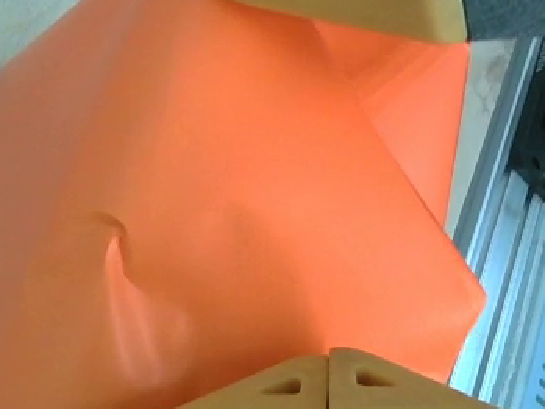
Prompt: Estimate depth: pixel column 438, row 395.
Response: 7.6 centimetres.

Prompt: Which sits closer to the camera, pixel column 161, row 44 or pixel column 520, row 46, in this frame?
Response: Pixel column 161, row 44.

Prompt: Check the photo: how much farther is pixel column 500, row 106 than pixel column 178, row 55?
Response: 31.0 centimetres.

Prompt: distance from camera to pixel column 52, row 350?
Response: 9.2 centimetres.

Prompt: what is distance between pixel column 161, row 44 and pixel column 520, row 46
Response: 39.4 centimetres.

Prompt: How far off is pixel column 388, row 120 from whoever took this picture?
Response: 11.0 centimetres.

